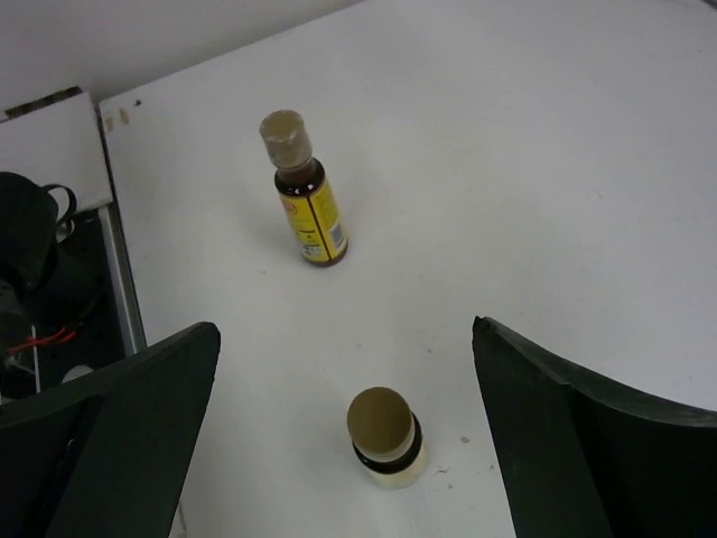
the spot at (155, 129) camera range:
0.503 m.
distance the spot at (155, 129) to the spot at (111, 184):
0.081 m.
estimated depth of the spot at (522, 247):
0.382 m.
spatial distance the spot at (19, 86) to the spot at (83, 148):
0.122 m.
